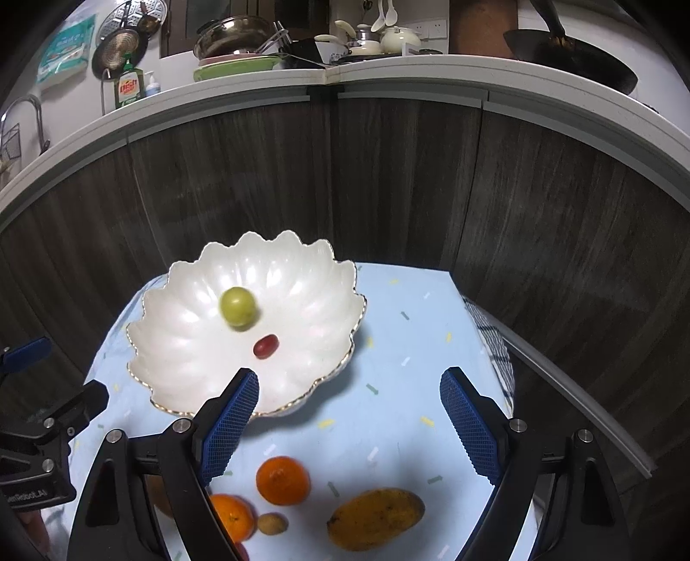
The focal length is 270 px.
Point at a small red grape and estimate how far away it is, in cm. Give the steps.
Pixel: (265, 346)
Endpoints: (254, 355), (278, 338)
Size in pixels = √((278 − 254)² + (355 − 338)²) = 29 px
Actual size ≈ 3.3 cm
Distance from the camera = focal length × actual size ÷ size in pixels = 270 × 3.3 ÷ 29 = 30.7 cm
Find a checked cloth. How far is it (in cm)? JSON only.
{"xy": [496, 345], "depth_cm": 29.8}
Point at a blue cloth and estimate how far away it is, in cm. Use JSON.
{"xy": [410, 345], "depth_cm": 30.4}
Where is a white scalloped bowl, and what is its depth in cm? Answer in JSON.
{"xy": [181, 311], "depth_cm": 31.2}
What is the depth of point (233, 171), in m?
0.471
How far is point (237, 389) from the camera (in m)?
0.092
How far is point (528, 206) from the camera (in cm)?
27.1
